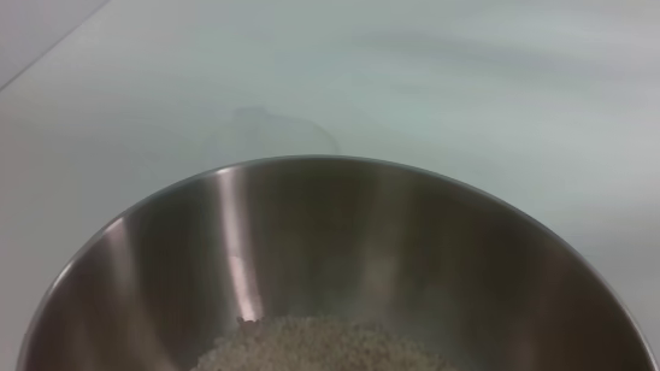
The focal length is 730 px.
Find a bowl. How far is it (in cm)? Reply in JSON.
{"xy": [252, 234], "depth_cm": 35.6}
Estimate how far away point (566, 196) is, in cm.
46.0
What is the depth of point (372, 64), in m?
0.591
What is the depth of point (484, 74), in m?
0.578
